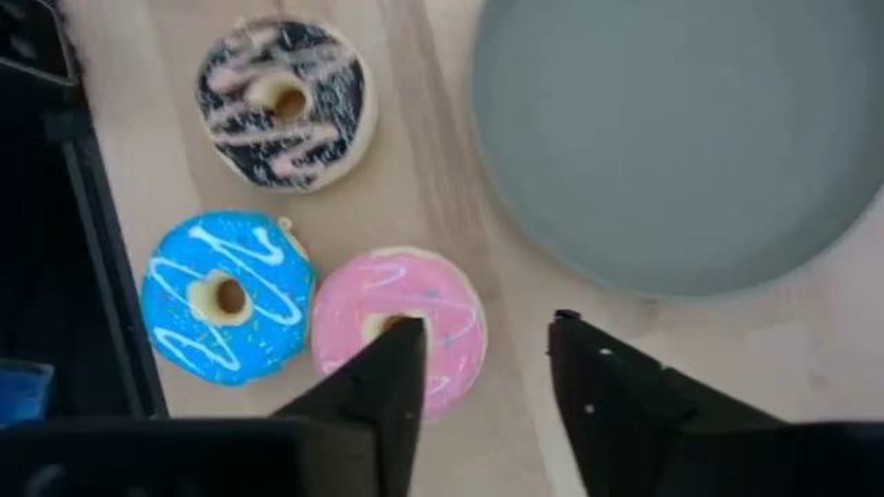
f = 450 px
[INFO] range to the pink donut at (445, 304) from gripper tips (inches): 3.2
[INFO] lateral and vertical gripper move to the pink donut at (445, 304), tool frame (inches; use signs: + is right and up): (-0.4, -1.2)
